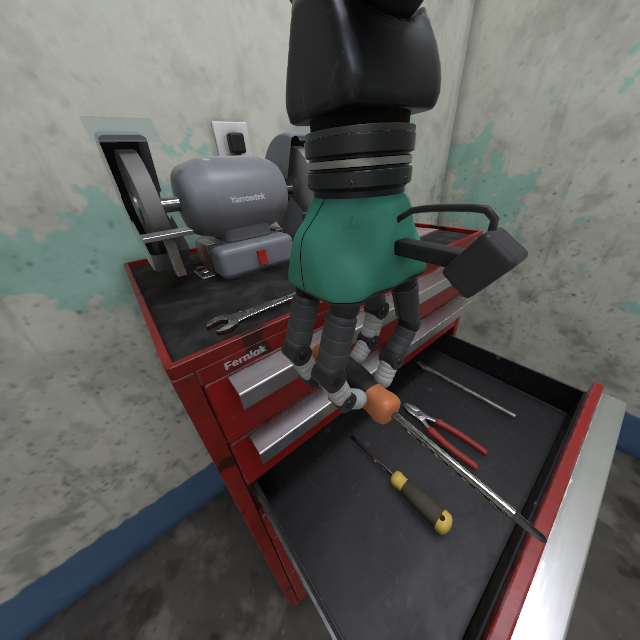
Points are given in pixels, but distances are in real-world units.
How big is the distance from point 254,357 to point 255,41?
71.0 centimetres

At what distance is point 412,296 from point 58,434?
2.800 feet

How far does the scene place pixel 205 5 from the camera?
0.477 meters

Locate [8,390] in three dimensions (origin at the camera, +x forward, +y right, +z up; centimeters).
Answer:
(50.6, -63.8, -14.4)

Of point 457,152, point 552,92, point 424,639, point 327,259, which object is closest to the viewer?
point 327,259

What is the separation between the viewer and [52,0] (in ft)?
1.229

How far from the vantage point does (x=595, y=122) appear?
2.603 ft

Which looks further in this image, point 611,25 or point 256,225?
point 611,25

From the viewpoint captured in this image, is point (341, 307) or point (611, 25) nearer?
point (341, 307)

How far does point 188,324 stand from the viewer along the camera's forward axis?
318 millimetres

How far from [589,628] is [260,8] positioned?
175.0 centimetres

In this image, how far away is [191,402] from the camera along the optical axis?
260 mm

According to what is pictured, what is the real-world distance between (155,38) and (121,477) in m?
1.058

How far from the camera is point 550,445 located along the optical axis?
49.2cm

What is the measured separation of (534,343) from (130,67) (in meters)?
1.627

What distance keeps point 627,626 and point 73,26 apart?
181.9cm

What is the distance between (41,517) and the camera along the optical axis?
0.634m

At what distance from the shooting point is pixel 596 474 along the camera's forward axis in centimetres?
36.3

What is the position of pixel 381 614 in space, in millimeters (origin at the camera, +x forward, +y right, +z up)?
(322, 80, -384)

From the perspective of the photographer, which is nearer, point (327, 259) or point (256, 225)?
point (327, 259)

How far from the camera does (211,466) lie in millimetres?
940

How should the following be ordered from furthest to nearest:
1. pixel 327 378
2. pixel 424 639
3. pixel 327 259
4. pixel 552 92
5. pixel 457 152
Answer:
pixel 457 152, pixel 552 92, pixel 424 639, pixel 327 378, pixel 327 259

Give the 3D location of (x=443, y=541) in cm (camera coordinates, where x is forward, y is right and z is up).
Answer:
(38.0, 19.0, -34.0)
